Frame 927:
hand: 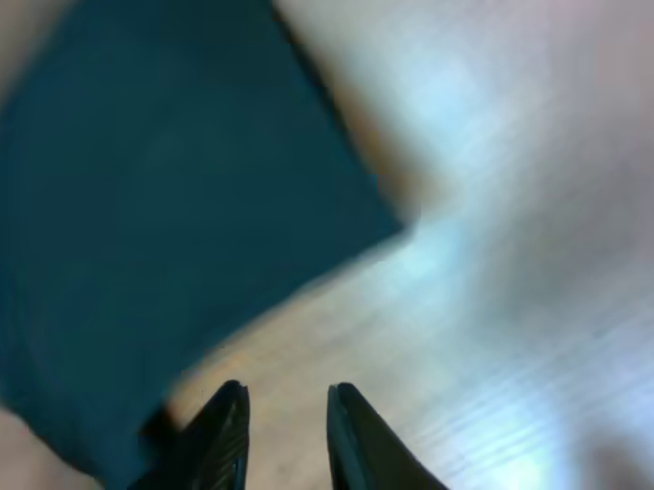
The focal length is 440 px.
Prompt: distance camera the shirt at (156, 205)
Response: 444 mm

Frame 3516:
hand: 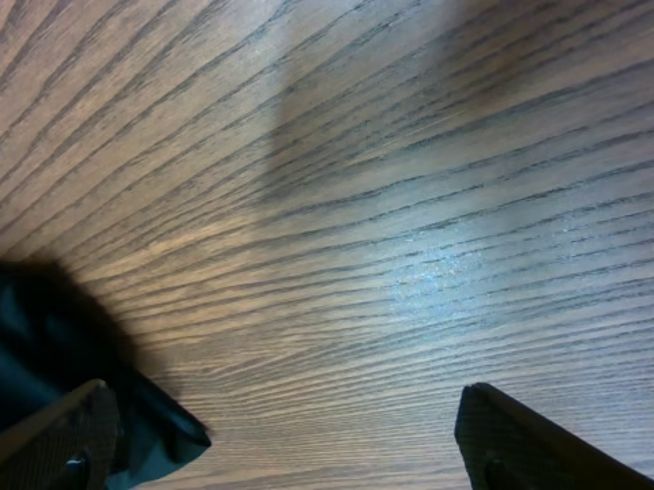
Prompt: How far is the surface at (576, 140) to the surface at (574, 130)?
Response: 3 mm

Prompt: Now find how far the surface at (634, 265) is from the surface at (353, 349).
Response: 102 mm

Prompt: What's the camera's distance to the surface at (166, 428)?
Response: 244 mm

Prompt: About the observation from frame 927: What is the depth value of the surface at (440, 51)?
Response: 343 mm

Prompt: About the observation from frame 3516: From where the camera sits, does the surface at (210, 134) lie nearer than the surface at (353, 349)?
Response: yes

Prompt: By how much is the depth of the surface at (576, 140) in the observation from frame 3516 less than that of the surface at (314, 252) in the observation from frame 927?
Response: 275 mm

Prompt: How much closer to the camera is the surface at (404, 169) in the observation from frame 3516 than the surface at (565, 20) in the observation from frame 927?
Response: 179 mm

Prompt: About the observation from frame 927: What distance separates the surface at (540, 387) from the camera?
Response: 358 mm

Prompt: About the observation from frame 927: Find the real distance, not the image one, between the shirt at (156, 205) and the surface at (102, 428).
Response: 289 mm

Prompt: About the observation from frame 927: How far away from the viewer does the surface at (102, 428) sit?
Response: 512 mm

